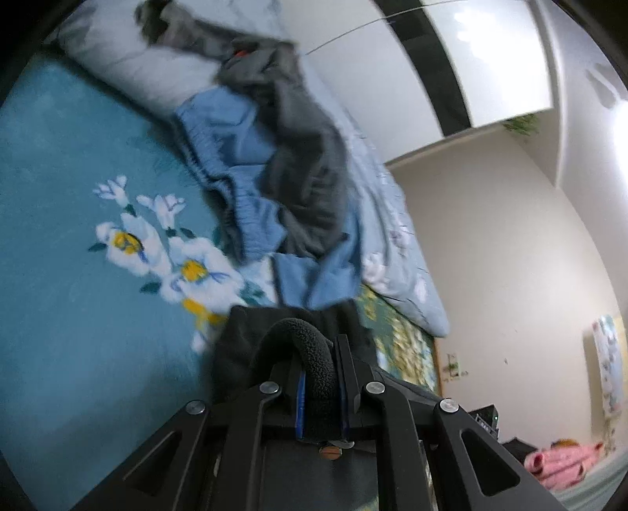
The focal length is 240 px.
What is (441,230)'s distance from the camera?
222.9cm

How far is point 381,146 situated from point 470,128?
2.374ft

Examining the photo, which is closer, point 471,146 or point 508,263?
point 508,263

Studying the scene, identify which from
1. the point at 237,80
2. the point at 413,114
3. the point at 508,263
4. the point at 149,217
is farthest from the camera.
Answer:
the point at 508,263

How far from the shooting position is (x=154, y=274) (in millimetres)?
160

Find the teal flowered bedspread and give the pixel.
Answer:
(78,274)

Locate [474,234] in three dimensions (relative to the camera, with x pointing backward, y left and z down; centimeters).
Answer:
(-200.2, -156.4, -39.2)

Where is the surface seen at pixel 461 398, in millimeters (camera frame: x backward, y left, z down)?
(-1620, -1257, 1081)

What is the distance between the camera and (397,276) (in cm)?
56.0

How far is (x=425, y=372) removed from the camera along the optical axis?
743mm

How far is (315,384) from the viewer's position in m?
0.083

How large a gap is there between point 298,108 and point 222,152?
0.345 ft

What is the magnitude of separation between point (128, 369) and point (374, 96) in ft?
5.402

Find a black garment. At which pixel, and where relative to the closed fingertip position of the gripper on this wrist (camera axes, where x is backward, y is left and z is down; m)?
(310, 354), offset (0.039, 0.002, -0.003)

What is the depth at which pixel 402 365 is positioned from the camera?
54.9cm

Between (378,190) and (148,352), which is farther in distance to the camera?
(378,190)

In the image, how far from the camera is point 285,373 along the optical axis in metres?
0.088

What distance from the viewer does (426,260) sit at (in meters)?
2.237

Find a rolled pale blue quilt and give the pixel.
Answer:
(392,236)

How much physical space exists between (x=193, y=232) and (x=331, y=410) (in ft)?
0.638
